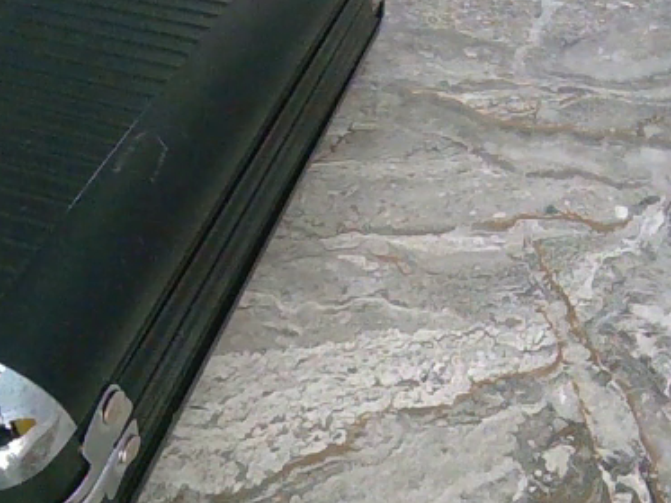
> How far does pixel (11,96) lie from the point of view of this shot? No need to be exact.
0.13 m from the camera.
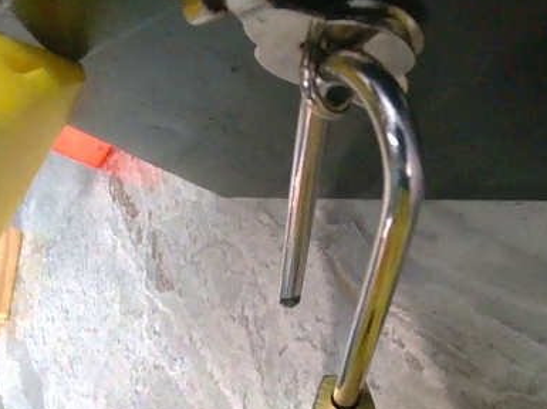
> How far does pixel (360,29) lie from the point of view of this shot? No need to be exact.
0.07 m from the camera.
